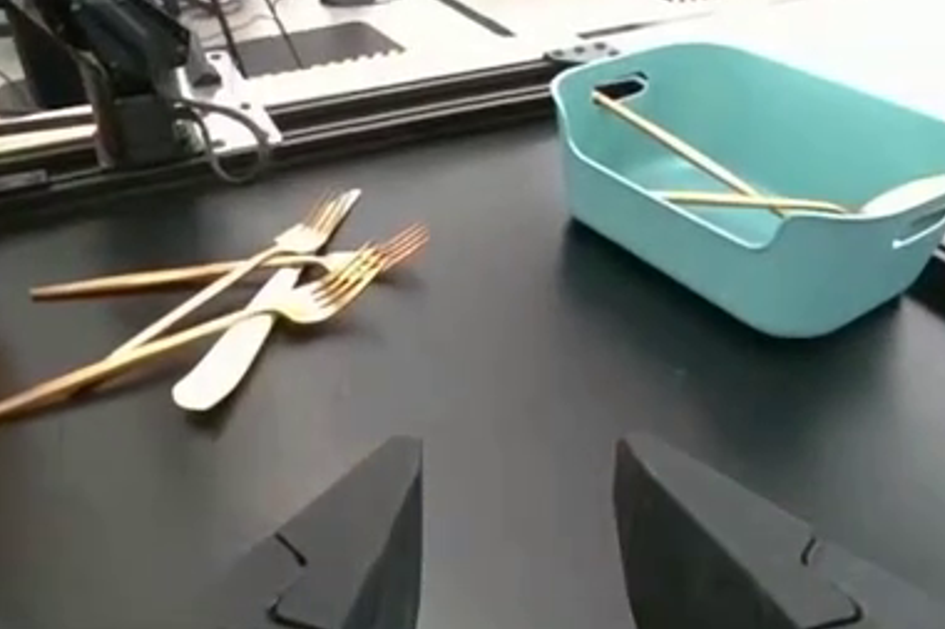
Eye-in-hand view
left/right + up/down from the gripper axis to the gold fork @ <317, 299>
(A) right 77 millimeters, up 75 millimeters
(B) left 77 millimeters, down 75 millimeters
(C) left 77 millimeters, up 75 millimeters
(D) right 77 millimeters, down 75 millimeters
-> (B) left 77 millimeters, down 75 millimeters
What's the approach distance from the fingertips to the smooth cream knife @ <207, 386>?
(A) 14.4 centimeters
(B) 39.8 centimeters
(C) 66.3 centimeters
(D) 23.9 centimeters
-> (D) 23.9 centimeters
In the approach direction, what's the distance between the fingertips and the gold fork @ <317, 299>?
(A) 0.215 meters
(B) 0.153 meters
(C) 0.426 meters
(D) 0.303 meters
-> (D) 0.303 meters
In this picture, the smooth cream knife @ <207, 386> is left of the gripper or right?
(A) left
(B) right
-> (A) left
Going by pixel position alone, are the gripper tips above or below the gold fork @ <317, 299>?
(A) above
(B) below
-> (B) below
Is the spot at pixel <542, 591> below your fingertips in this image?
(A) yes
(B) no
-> (A) yes
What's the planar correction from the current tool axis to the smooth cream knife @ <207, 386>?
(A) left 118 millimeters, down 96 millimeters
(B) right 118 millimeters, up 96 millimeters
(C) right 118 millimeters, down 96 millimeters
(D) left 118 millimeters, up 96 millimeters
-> (A) left 118 millimeters, down 96 millimeters
